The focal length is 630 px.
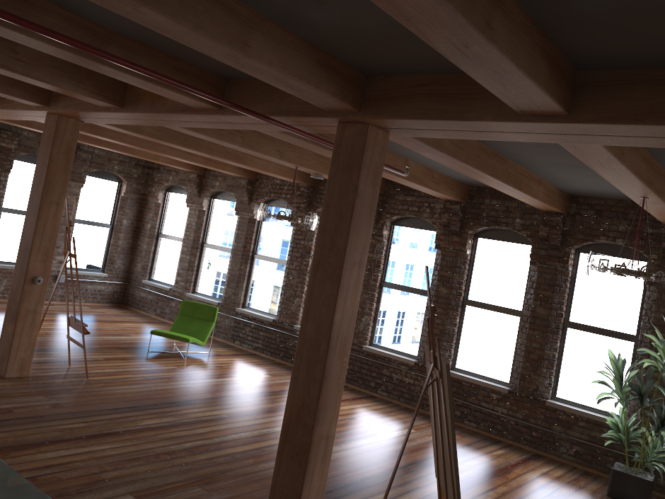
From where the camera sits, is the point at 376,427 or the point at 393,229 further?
the point at 393,229

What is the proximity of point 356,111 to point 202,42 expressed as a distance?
1.35 meters

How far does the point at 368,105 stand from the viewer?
438 cm

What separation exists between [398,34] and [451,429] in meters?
2.41

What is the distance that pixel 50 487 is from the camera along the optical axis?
15.7 ft

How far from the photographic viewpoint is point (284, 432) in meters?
4.68

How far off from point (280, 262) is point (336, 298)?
704cm

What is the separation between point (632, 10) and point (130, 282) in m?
12.7

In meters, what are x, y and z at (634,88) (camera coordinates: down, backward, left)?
(-0.87, -3.33, -1.62)

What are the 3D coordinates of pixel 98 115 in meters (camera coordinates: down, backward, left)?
(-1.44, -6.67, 2.51)

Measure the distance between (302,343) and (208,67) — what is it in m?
2.32

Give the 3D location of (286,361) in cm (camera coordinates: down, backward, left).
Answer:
(193, -1096, 80)

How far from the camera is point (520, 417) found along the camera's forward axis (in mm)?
8448

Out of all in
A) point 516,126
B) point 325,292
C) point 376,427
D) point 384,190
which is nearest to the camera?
point 516,126

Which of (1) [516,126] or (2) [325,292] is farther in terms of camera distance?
(2) [325,292]

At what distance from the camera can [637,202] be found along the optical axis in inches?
244

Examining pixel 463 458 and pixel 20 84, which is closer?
pixel 20 84

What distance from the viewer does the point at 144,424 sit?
6.55m

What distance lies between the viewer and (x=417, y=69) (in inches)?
159

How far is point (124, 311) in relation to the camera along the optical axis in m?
13.4

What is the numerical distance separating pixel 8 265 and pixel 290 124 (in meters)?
9.03

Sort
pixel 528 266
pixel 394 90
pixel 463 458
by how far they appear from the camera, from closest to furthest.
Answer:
1. pixel 394 90
2. pixel 463 458
3. pixel 528 266

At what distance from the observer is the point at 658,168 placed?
5.52 metres
